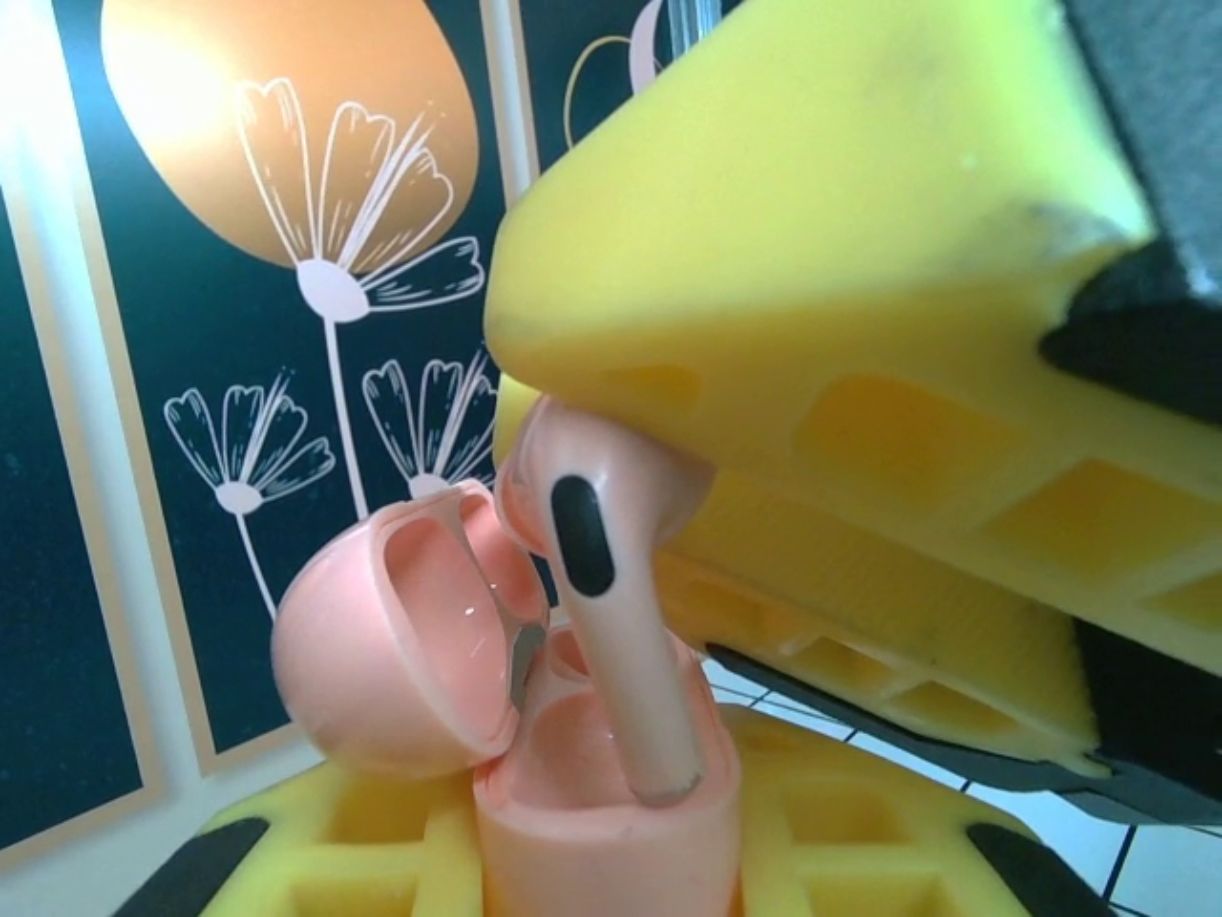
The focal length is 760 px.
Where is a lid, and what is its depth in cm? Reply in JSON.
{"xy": [392, 650], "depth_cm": 5.7}
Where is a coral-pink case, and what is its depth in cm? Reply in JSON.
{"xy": [573, 774], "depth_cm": 6.4}
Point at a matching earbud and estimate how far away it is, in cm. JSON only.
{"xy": [608, 602], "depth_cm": 4.9}
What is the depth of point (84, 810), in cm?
44.5
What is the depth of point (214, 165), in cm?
48.6
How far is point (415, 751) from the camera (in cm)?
6.0
